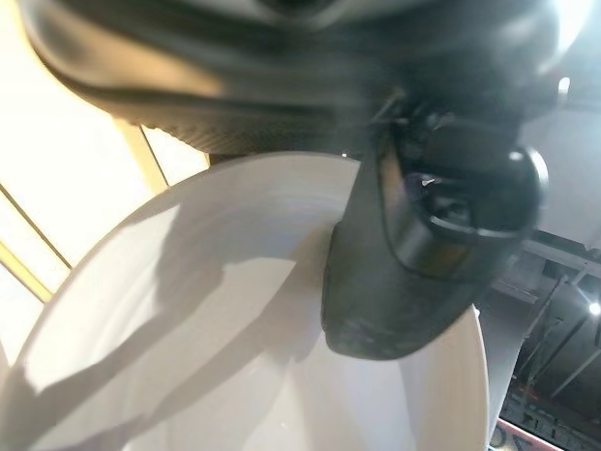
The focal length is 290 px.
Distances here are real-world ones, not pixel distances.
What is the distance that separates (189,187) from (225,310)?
0.046 meters

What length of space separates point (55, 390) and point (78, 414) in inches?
0.40

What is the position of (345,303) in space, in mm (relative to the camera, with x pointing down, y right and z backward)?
(21, 12, -80)

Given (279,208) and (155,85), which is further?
(279,208)

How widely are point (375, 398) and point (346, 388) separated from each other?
0.014 meters

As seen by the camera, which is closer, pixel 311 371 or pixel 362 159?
pixel 362 159

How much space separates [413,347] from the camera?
6.5 centimetres

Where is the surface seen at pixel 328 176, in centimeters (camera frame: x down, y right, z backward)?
(-1.4, 0.8, -8.4)

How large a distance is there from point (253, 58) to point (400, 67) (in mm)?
32

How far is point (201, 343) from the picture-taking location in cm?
10.4

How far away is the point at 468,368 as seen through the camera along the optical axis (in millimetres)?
124

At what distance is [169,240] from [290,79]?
0.186ft

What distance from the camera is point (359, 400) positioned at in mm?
117

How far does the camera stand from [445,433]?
0.119m

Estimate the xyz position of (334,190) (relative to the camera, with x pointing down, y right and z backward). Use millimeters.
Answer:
(-11, 10, -89)

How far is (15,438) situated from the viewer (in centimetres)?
6.7

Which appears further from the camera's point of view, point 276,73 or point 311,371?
point 311,371

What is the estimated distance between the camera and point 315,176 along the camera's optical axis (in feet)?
0.283

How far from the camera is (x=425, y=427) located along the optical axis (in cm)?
12.1

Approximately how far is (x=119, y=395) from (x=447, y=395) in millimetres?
125

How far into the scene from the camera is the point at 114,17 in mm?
59
